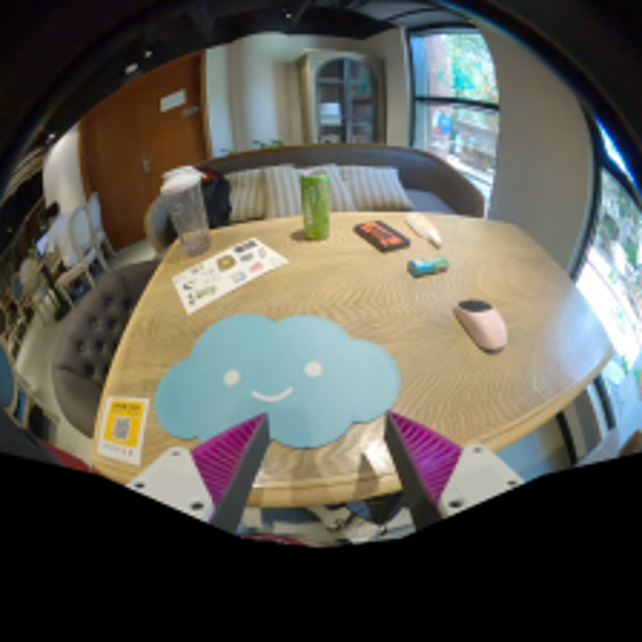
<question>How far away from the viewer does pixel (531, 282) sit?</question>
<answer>0.433 m.</answer>
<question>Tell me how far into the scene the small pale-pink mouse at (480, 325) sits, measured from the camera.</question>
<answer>0.319 m.</answer>
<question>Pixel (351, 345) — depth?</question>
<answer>0.330 m.</answer>
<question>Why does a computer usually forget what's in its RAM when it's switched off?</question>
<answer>Ordinary RAM needs constant power to hold its data, so the contents are lost when the power goes.</answer>
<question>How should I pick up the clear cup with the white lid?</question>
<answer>Grip its sides gently, keeping it upright</answer>
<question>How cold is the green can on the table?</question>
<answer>I can't tell how cold the can is from a photo.</answer>
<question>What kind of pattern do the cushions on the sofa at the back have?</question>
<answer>Stripes</answer>
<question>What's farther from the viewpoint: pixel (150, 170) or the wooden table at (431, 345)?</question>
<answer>Pixel (150, 170).</answer>
